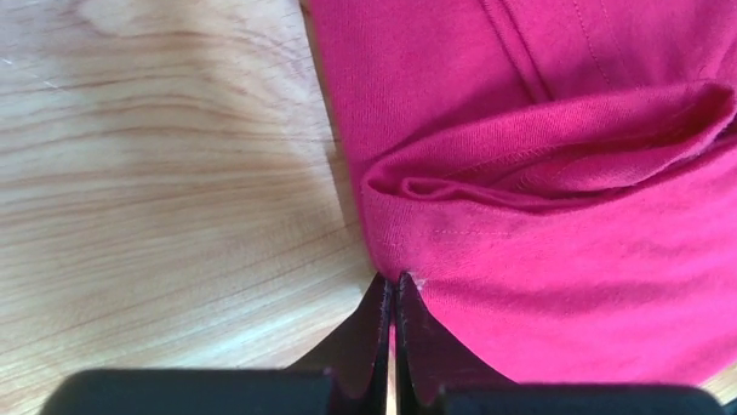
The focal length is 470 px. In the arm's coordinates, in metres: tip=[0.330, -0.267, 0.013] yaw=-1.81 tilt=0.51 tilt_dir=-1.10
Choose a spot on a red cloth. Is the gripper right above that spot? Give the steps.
Red cloth: pixel (553, 95)
Spot straight below the gripper: (392, 288)
Error right in the image ≈ 0.047 m
Error up in the image ≈ 0.058 m
Image right, in the arm's axes = (cos(yaw), sin(yaw)) = (cos(-1.81), sin(-1.81)) = (-0.237, -0.972)
Image up, in the arm's axes = (-sin(yaw), cos(yaw)) = (0.972, -0.237)
Move = error right × image right + error up × image up = 0.047 × (-0.237, -0.972) + 0.058 × (0.972, -0.237) = (0.045, -0.059) m
Goal = tip + move = (0.330, -0.267) + (0.045, -0.059) = (0.375, -0.326) m
Length of the move = √(0.045² + (-0.059)²) = 0.074 m
Lined up (within 0.02 m)? 0.074 ≥ 0.02, so no
